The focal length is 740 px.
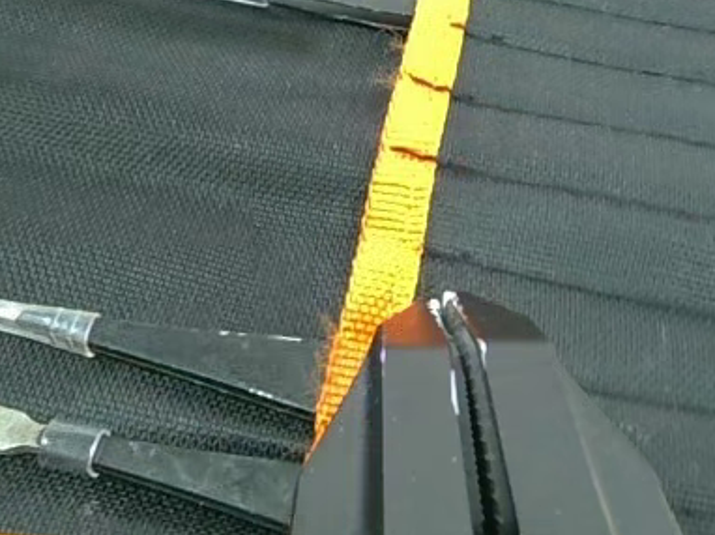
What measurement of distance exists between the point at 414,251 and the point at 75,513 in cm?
6.3

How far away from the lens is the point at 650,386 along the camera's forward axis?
0.109 metres

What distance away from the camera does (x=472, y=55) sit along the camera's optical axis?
14.3cm

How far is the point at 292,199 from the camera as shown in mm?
124

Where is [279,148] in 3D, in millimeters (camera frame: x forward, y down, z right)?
(126, -20, -13)

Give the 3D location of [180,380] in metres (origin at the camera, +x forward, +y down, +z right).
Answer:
(0.108, 0.016, -0.026)

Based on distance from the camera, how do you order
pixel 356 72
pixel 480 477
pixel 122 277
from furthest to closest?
pixel 356 72 → pixel 122 277 → pixel 480 477

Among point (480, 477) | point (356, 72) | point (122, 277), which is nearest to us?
point (480, 477)

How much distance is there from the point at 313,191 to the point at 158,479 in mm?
52

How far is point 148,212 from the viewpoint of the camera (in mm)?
124

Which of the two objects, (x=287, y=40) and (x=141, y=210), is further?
(x=287, y=40)

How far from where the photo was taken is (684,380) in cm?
11.0

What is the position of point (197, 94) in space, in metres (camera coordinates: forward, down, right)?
(0.137, -0.032, -0.030)

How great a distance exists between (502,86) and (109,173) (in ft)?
0.241

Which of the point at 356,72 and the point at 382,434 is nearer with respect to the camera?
the point at 382,434

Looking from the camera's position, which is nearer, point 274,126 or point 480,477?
point 480,477

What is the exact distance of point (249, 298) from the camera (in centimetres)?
11.7

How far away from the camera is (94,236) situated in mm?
122

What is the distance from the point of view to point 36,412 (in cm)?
10.6

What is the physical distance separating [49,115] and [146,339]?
52 mm

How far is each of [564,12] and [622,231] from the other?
0.058 metres

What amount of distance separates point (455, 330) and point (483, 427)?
2.1cm

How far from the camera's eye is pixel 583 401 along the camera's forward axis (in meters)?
0.070
